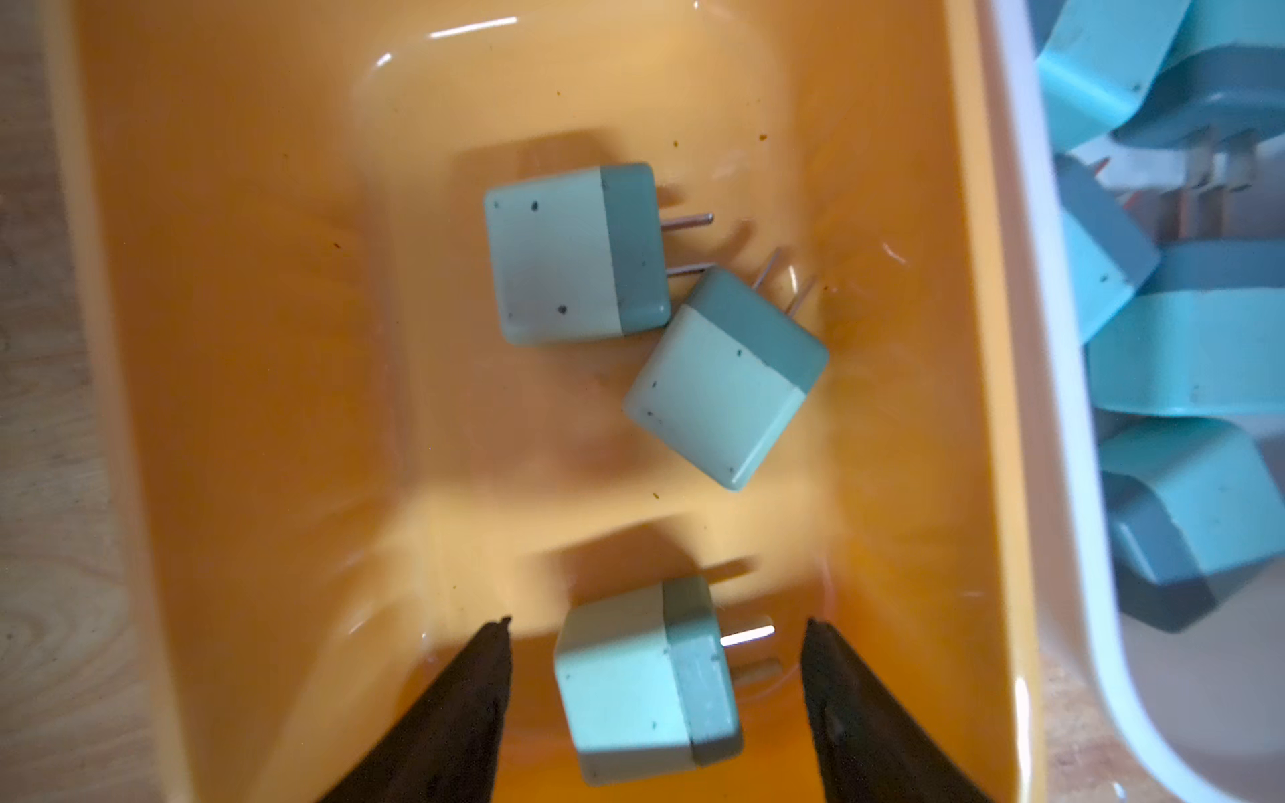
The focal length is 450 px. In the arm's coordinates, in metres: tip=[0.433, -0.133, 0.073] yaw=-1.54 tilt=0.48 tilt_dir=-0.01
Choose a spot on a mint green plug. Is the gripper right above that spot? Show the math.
Mint green plug: pixel (639, 685)
Spot straight below the gripper: (646, 555)
Gap right in the picture: about -0.003 m
Gap up in the picture: about -0.024 m
Picture right, in the arm's axes = (cos(yaw), sin(yaw)) = (cos(-1.54), sin(-1.54)) = (0.031, -1.000)
Picture up, in the arm's axes = (-sin(yaw), cos(yaw)) = (1.000, 0.031)
Move = gap right * picture right + gap up * picture up = -0.003 * (0.031, -1.000) + (-0.024) * (1.000, 0.031) = (-0.024, 0.002) m
New position = tip + move = (0.433, -0.133) + (-0.024, 0.002) = (0.409, -0.131) m
Length of the move = sqrt((-0.024)^2 + 0.002^2) = 0.024 m
Lined up (within 0.02 m)? 0.024 >= 0.02, so no
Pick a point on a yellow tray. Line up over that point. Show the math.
Yellow tray: pixel (278, 346)
Spot straight below the gripper: (646, 555)
Gap right in the picture: about -0.089 m
Gap up in the picture: about 0.061 m
Picture right, in the arm's axes = (cos(yaw), sin(yaw)) = (cos(-1.54), sin(-1.54)) = (0.031, -1.000)
Picture up, in the arm's axes = (-sin(yaw), cos(yaw)) = (1.000, 0.031)
Move = gap right * picture right + gap up * picture up = -0.089 * (0.031, -1.000) + 0.061 * (1.000, 0.031) = (0.058, 0.091) m
New position = tip + move = (0.433, -0.133) + (0.058, 0.091) = (0.491, -0.042) m
Length of the move = sqrt(0.058^2 + 0.091^2) = 0.108 m
Lined up already (within 0.02 m)? 0.108 >= 0.02, so no
